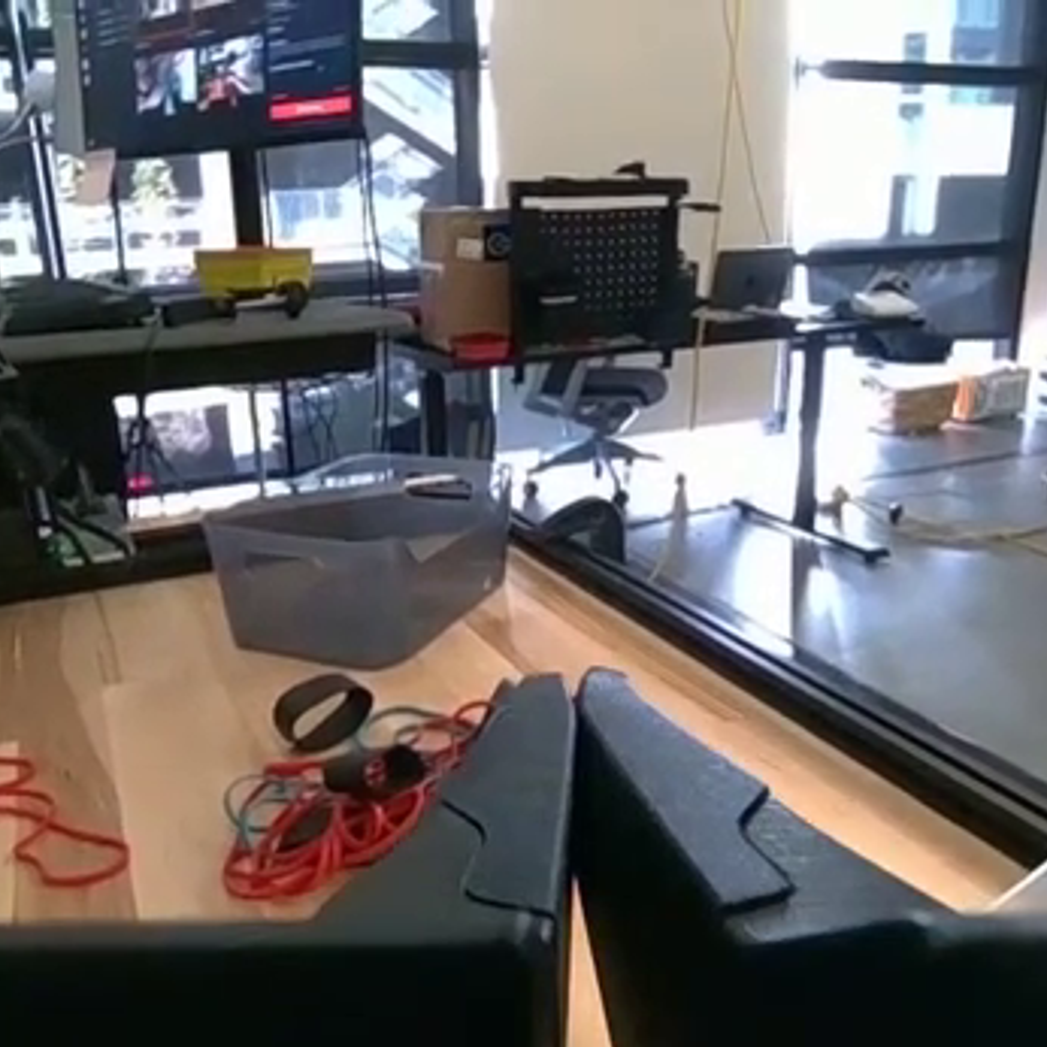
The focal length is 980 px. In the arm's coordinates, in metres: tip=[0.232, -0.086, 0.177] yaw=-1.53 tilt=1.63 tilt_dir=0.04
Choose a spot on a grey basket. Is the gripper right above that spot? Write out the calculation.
Grey basket: at (355, 561)
Where the gripper would land: below the image
Offset right in the image ≈ -0.088 m
Offset up in the image ≈ 0.423 m
Image right, in the arm's axes = (cos(yaw), sin(yaw)) = (cos(-1.53), sin(-1.53)) = (0.041, -0.999)
Image up, in the arm's axes = (-sin(yaw), cos(yaw)) = (0.999, 0.041)
Move = offset right × image right + offset up × image up = -0.088 × (0.041, -0.999) + 0.423 × (0.999, 0.041) = (0.419, 0.105) m
Target = tip + move = (0.232, -0.086) + (0.419, 0.105) = (0.651, 0.019) m
Distance to move = √(0.419² + 0.105²) = 0.432 m
Lined up (within 0.02 m)? 0.432 ≥ 0.02, so no
